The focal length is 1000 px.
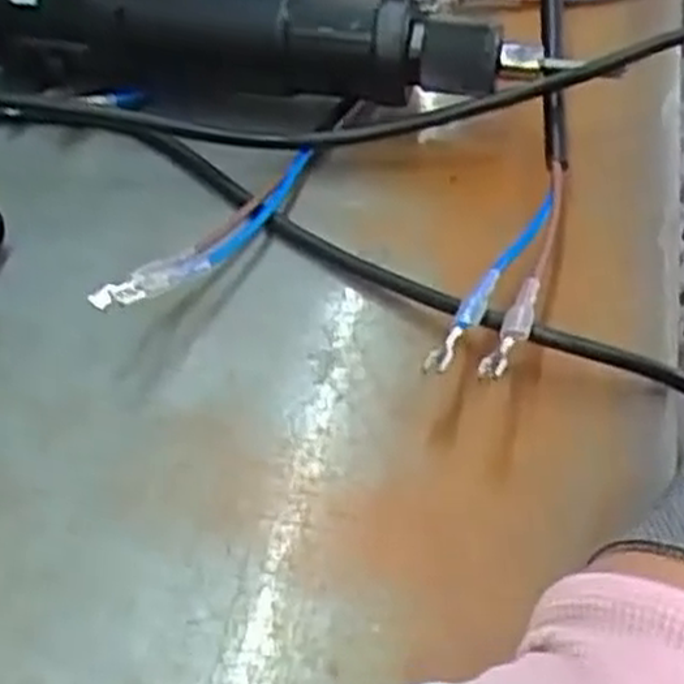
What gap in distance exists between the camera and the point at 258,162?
0.381m

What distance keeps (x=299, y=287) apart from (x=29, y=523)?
12.1 centimetres

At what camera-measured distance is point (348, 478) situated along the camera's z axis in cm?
29.1

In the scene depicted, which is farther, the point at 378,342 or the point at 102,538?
the point at 378,342

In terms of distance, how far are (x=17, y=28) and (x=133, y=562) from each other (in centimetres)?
23.8

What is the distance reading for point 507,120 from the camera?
39.0cm

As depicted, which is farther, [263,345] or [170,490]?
[263,345]

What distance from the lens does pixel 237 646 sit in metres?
0.258

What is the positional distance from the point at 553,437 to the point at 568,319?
150 mm

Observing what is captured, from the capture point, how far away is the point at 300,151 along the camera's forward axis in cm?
37.8

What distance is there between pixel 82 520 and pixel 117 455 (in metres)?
0.023

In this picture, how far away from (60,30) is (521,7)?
203mm

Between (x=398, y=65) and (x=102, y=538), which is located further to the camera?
(x=398, y=65)

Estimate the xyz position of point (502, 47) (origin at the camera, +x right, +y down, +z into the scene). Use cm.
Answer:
(5.8, -10.7, 37.0)

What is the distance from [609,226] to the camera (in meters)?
0.421

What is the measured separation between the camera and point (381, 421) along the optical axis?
1.001 ft

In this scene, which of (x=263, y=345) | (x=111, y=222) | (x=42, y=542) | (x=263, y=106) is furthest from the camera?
(x=263, y=106)

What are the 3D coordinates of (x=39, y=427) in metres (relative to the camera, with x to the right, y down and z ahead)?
(-0.092, 0.026, 0.306)

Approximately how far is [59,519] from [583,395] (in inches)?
6.38

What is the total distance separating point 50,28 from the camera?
1.319 ft

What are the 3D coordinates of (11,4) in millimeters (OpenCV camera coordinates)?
(-130, -132, 403)

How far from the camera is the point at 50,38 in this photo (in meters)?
0.403

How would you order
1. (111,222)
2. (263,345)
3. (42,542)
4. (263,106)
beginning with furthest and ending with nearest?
(263,106), (111,222), (263,345), (42,542)
